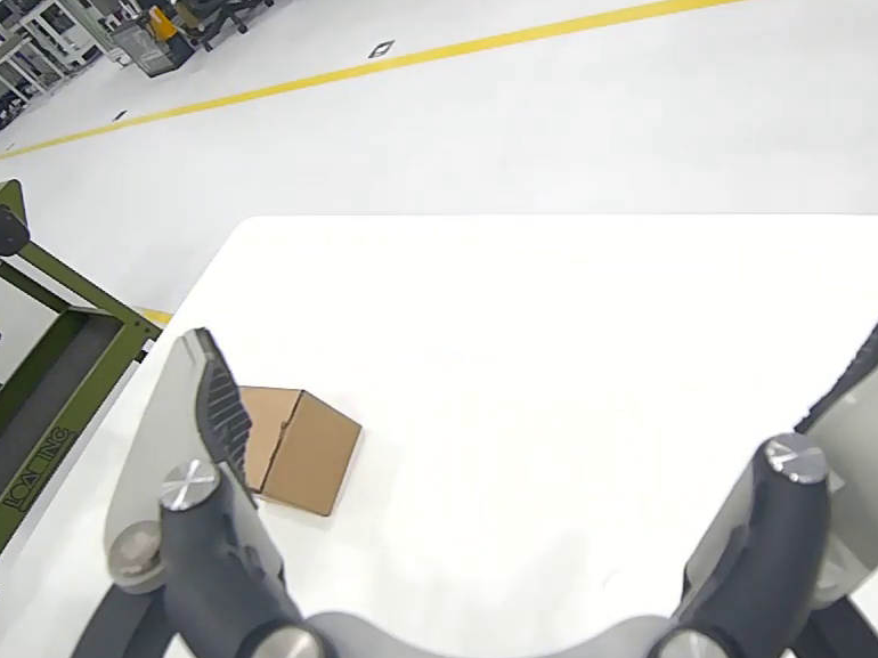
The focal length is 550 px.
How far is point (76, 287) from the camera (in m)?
1.007
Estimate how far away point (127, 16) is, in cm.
396.8
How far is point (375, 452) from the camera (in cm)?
47.7
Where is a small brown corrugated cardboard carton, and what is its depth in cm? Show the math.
Location: (302, 441)
Opposite edges: (271, 498), (307, 391)
Span in the image = sqrt((307 - 271)^2 + (498 - 391)^2) = 113 px
Actual span ≈ 8.5 cm
Depth = focal length * actual span / span in the image = 550 * 8.5 / 113 = 41.4 cm
